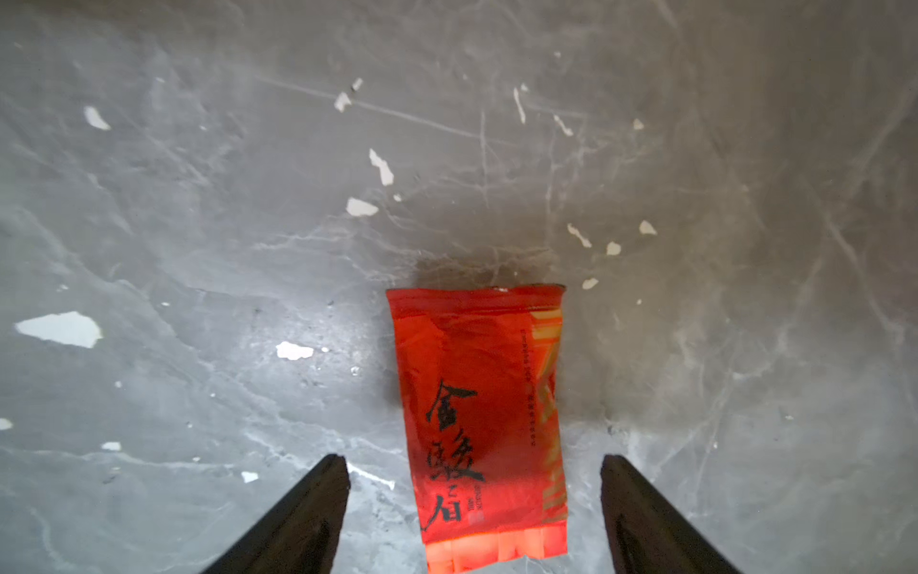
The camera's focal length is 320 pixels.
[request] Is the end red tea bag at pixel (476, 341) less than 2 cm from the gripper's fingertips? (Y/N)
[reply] N
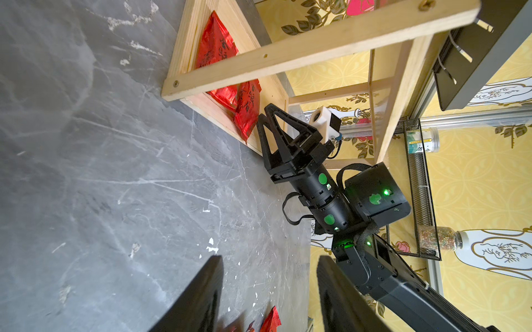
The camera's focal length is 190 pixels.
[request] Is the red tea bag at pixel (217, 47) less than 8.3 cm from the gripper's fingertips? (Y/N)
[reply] N
